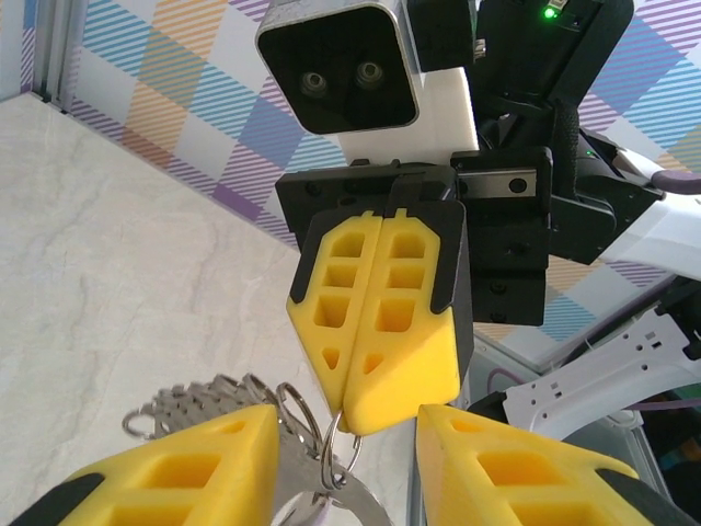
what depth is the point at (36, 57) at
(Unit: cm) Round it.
63 cm
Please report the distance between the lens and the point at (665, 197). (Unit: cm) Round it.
24 cm
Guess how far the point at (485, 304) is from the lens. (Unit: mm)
173 mm
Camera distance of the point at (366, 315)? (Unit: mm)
120 mm
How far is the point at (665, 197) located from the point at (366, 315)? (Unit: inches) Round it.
9 in
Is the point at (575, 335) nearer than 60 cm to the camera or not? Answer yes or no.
No
